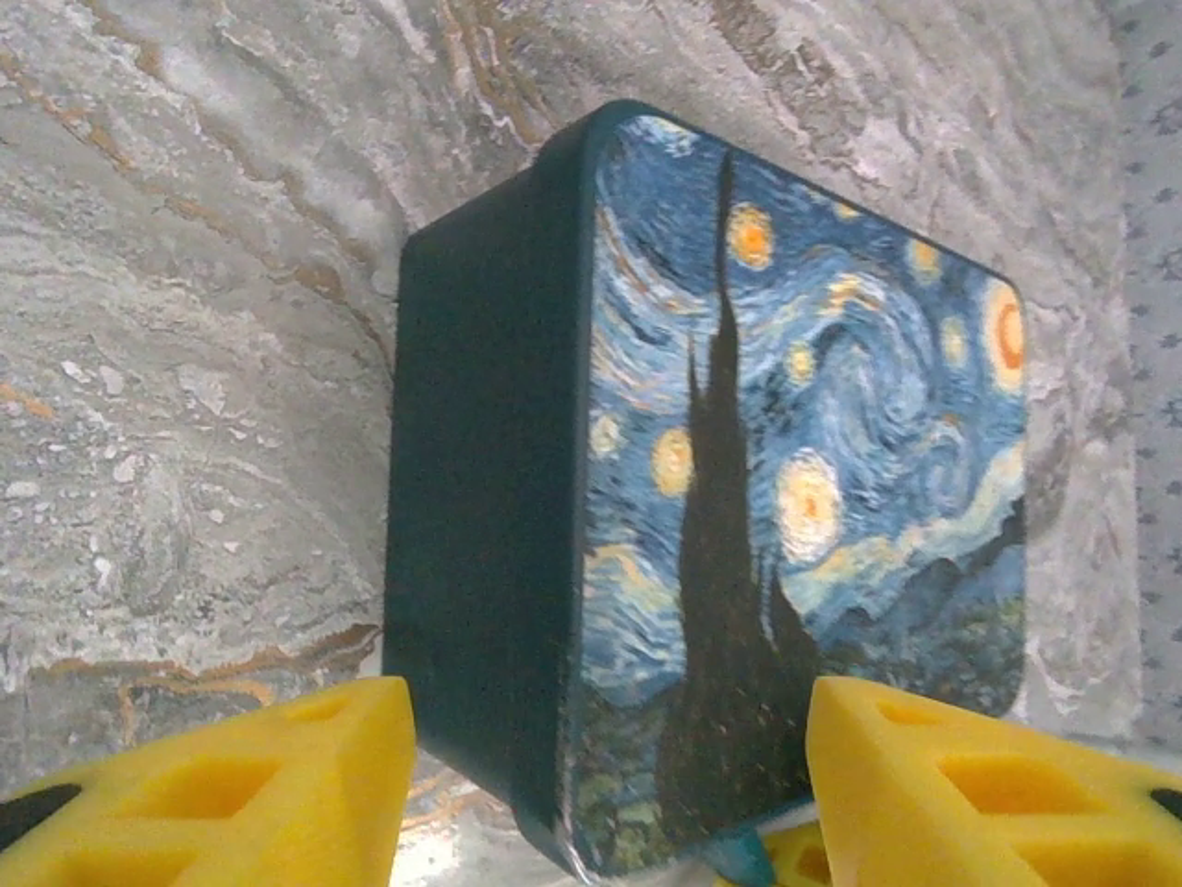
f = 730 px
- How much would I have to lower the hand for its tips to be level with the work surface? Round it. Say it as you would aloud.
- four inches
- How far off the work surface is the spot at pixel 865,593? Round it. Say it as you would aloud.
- three inches
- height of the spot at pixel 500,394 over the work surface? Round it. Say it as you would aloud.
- two inches
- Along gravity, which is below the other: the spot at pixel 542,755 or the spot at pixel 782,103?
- the spot at pixel 782,103
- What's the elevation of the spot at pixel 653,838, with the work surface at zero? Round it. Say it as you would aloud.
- three inches
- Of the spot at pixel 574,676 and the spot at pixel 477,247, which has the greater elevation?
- the spot at pixel 574,676
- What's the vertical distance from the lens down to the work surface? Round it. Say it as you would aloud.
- six inches
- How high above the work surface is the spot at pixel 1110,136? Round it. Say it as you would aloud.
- zero inches
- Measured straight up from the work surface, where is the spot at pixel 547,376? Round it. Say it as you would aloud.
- three inches
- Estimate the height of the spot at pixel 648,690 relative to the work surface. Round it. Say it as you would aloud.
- three inches
